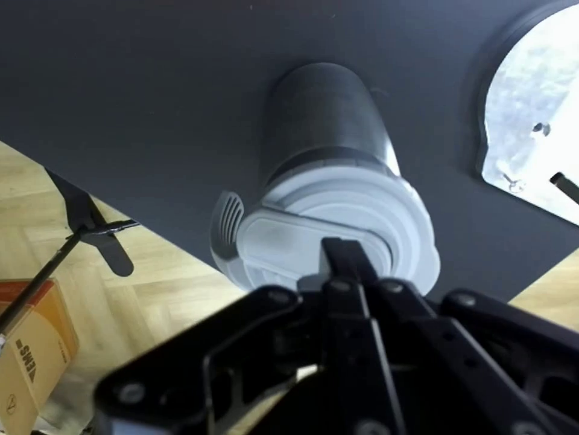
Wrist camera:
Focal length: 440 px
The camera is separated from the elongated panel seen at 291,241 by 20.2 cm.
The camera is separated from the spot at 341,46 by 38.4 cm.
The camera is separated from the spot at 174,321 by 152.8 cm.
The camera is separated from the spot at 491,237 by 47.1 cm.
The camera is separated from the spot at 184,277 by 143.5 cm.
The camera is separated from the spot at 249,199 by 45.6 cm.
